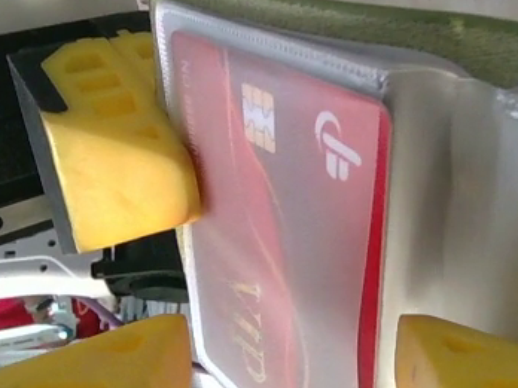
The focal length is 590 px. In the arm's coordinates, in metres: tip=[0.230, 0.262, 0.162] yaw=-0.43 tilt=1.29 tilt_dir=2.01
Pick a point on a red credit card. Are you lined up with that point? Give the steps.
Red credit card: pixel (288, 146)
Spot straight below the gripper: (369, 339)
Offset right in the picture: about -0.002 m
Offset up in the picture: about 0.032 m
Picture right, in the arm's axes = (cos(yaw), sin(yaw)) = (cos(-0.43), sin(-0.43)) = (0.909, -0.417)
Picture up, in the arm's axes = (-sin(yaw), cos(yaw)) = (0.417, 0.909)
Move = offset right * picture right + offset up * picture up = -0.002 * (0.909, -0.417) + 0.032 * (0.417, 0.909) = (0.012, 0.030) m
Goal = tip + move = (0.230, 0.262) + (0.012, 0.030) = (0.242, 0.292) m
Length of the move = sqrt(0.012^2 + 0.030^2) = 0.032 m
Lined up (within 0.02 m)? 0.032 >= 0.02, so no
